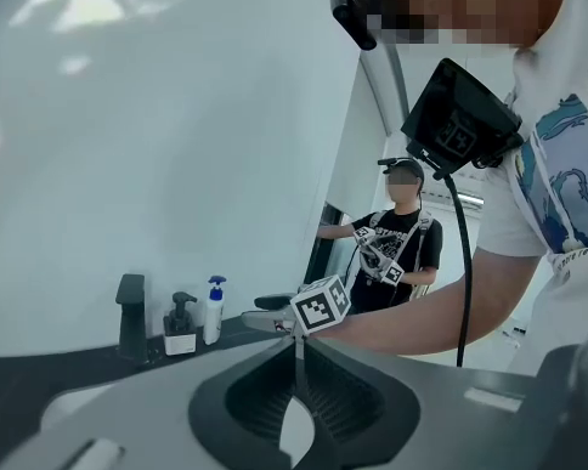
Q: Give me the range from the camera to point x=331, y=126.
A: Approx. 70.8 cm.
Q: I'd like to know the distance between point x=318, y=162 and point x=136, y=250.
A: Approx. 65.8 cm.
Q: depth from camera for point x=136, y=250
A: Approx. 30.5 cm.
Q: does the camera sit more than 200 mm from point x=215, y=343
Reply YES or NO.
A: YES.
